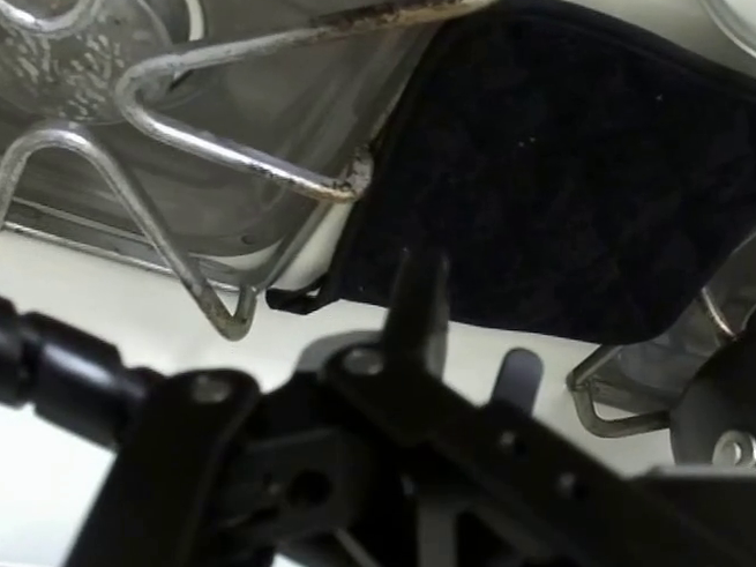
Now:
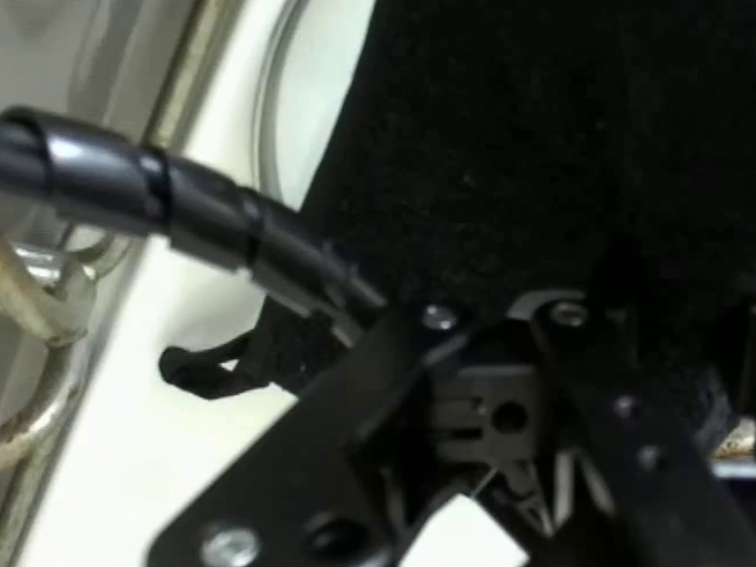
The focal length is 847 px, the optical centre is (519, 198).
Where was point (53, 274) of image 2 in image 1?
out of view
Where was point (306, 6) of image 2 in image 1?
out of view
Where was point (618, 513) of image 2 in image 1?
on the gripper
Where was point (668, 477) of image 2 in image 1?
on the gripper
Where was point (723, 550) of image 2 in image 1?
on the gripper
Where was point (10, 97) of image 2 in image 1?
out of view
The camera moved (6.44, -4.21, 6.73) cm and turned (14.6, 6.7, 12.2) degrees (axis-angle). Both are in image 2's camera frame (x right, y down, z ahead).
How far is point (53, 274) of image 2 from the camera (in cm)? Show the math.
Same point in image 1: out of view, so can't triangulate
Depth ≈ 20.1 cm
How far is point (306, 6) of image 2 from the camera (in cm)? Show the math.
Same point in image 1: out of view, so can't triangulate
Depth ≈ 19.5 cm
